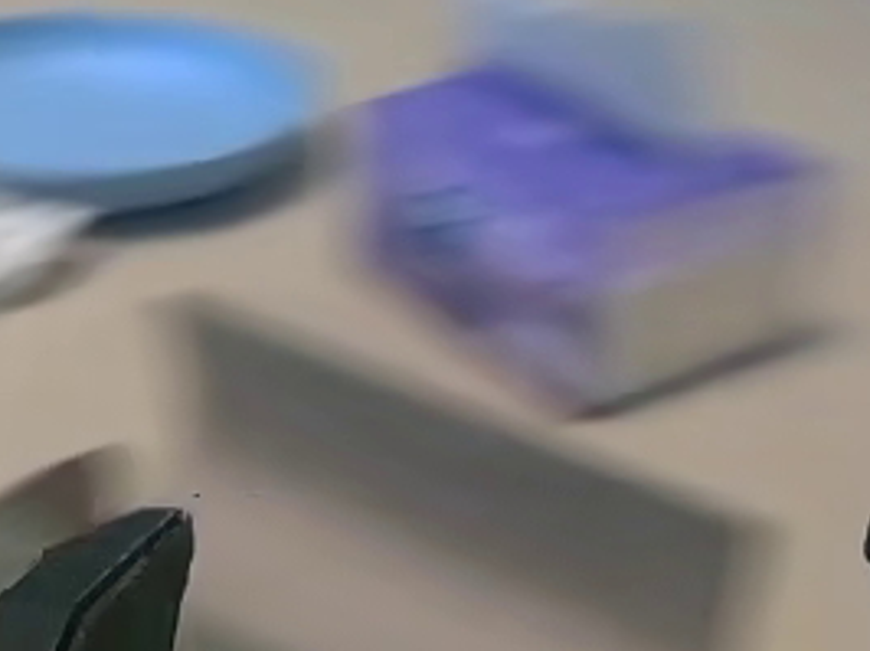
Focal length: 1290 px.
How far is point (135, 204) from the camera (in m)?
0.450
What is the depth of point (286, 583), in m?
0.295
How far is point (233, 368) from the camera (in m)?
0.305
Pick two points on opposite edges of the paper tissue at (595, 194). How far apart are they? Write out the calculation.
True span ≈ 14.2 cm
Opposite edges: (441, 78), (789, 339)
Span in the image = sqrt((789 - 441)^2 + (339 - 78)^2) = 435 px
